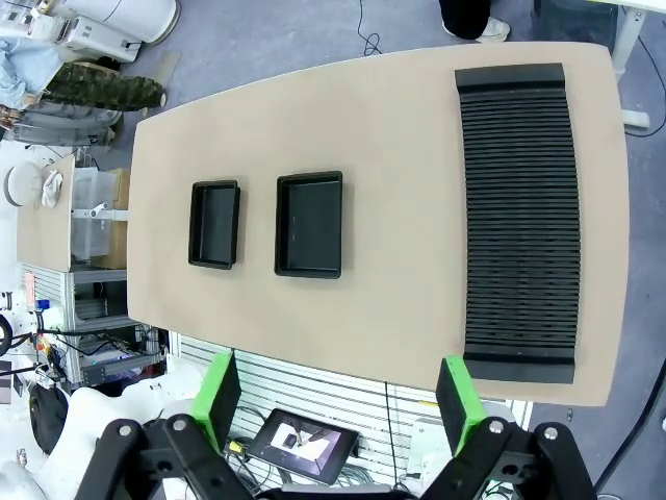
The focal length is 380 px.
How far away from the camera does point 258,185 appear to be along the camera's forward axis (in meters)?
0.759

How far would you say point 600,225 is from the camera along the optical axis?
46.3cm

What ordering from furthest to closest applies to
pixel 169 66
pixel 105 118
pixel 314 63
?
pixel 105 118
pixel 169 66
pixel 314 63

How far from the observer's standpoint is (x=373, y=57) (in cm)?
63.3

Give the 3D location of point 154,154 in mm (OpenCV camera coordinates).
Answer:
(-499, -294, 934)

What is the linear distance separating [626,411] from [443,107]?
1.421 m

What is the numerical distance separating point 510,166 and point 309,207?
0.371 metres

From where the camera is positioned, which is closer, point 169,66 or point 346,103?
point 346,103

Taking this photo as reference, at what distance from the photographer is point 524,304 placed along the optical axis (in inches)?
19.94

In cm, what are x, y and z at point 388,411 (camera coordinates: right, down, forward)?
(12.6, 34.1, 78.1)

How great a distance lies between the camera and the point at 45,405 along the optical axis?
1.444m

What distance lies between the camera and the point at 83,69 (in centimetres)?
168.5

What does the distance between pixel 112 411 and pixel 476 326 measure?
832 mm

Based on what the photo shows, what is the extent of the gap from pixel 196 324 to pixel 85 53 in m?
2.862

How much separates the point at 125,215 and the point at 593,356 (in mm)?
2096

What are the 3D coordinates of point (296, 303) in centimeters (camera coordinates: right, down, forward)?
(-7.1, 8.6, 72.3)

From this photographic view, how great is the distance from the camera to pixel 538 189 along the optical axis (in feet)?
1.621

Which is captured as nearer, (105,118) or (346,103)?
(346,103)

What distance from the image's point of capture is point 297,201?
715 millimetres

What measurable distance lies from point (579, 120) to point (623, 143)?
3.32 inches

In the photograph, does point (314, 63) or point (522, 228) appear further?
point (314, 63)

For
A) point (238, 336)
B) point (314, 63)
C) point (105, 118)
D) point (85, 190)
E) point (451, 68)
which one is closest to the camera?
point (451, 68)

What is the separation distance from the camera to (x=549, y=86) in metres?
0.466
